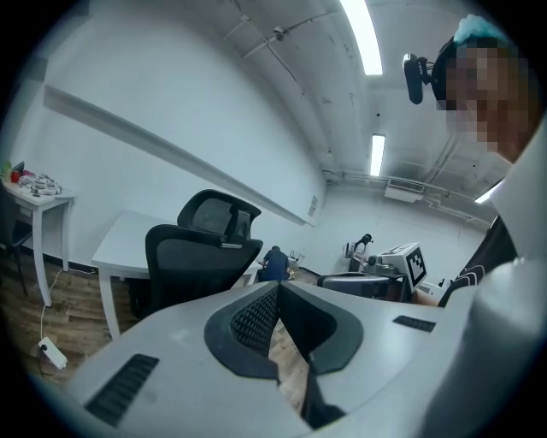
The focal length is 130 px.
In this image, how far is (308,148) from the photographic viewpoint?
2543 mm

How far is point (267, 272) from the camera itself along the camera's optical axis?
1.967 m

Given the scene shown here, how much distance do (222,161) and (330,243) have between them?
10.587ft

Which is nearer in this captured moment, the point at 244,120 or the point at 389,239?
the point at 244,120

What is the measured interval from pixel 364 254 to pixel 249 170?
10.655ft

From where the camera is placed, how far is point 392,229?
256.2cm

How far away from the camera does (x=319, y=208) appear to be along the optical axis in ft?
11.673

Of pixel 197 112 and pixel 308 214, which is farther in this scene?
pixel 308 214

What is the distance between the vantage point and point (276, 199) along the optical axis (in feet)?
7.152

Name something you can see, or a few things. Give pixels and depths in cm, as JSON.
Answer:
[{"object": "chair", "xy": [197, 256], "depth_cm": 40.7}]

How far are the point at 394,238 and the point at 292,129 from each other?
11.117 feet

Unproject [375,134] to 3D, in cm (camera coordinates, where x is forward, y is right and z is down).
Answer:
(136.7, 142.9, -119.0)

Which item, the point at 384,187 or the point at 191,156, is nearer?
the point at 191,156

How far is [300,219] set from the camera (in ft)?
9.891

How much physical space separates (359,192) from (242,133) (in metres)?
3.325

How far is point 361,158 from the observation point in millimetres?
2447

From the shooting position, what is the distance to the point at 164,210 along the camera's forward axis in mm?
1088

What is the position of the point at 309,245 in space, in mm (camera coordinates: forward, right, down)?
(3663, 1017, 811)
